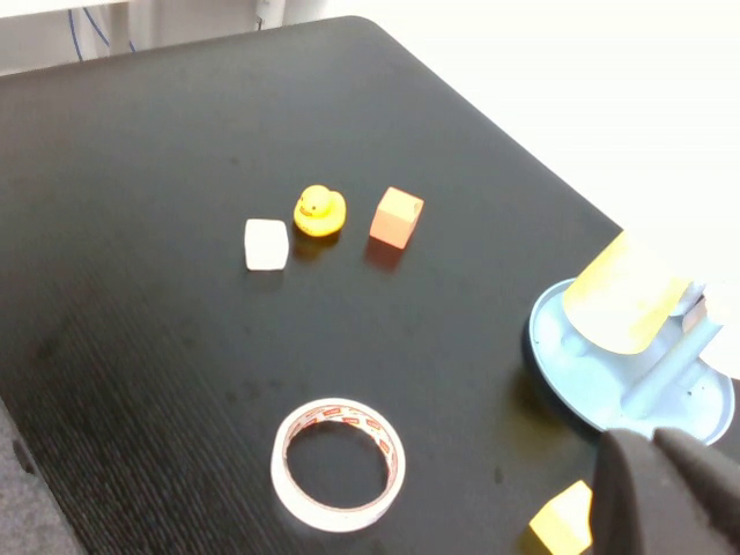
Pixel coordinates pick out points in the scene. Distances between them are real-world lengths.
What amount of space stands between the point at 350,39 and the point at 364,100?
12.5cm

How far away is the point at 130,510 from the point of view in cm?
42.4

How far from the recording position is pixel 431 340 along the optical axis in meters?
0.567

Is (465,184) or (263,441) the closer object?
(263,441)

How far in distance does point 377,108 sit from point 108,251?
0.352m

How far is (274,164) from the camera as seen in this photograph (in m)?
0.669

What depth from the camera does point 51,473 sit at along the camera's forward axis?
429mm

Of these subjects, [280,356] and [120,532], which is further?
[280,356]

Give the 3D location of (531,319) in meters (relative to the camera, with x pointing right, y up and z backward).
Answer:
(0.144, -0.028, -0.591)

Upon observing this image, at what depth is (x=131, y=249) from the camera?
0.560 metres

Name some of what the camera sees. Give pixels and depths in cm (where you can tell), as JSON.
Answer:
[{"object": "duck", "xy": [318, 211], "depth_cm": 61.3}, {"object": "tape ring", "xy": [337, 463]}, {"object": "white block", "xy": [265, 243], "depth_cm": 58.8}]

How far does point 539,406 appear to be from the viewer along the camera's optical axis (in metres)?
0.549

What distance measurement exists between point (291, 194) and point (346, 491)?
0.957ft

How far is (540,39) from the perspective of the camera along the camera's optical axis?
0.764 m

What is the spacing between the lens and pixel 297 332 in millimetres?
541

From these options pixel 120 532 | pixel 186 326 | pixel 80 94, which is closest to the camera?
pixel 120 532

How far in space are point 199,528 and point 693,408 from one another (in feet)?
1.351

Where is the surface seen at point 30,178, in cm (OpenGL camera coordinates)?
(-27.4, 9.0, -58.5)
